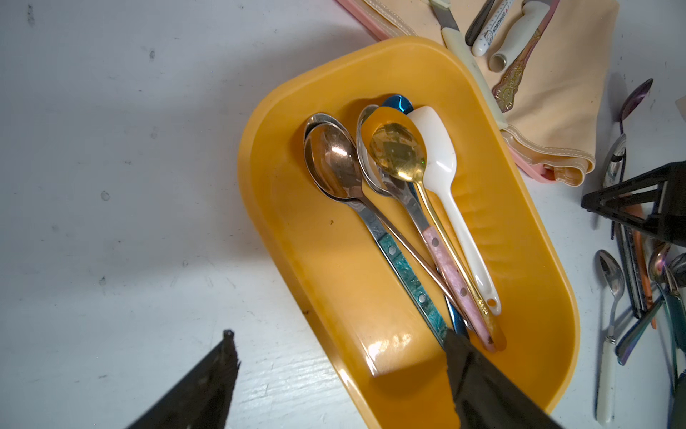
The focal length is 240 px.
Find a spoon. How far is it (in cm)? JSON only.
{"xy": [391, 137], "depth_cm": 16.3}
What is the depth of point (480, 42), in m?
0.232
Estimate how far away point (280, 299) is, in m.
0.175
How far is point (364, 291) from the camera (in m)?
0.191
